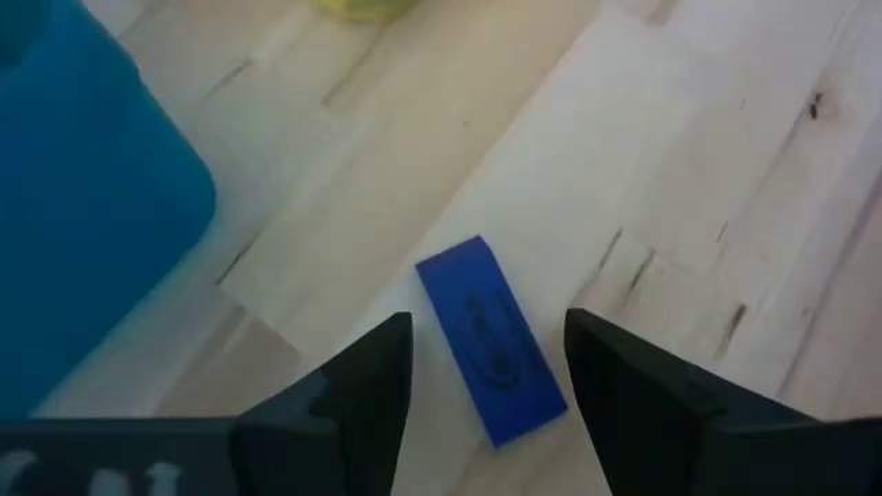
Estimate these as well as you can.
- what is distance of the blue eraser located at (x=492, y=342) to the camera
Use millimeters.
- Roughly 112 mm from the viewpoint.
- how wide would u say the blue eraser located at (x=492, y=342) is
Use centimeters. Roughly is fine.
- I'd put it at 2 cm.
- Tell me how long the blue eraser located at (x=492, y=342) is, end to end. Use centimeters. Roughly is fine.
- Roughly 5 cm at its longest.
